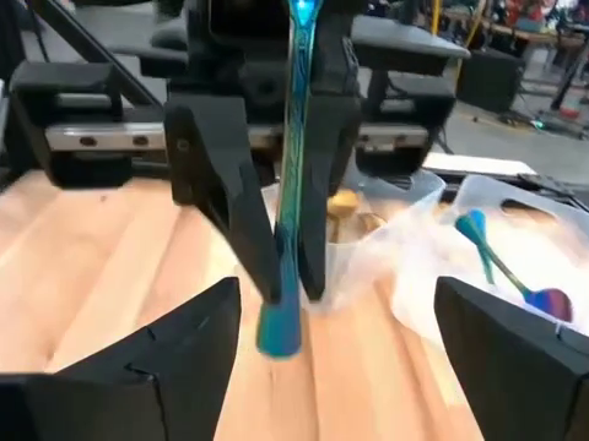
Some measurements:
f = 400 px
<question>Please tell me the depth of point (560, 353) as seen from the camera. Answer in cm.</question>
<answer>~6.3 cm</answer>
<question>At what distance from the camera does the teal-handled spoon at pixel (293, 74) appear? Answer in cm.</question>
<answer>~14.2 cm</answer>
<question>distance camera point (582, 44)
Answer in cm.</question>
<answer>~356.5 cm</answer>
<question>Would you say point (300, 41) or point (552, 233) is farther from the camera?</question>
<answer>point (552, 233)</answer>
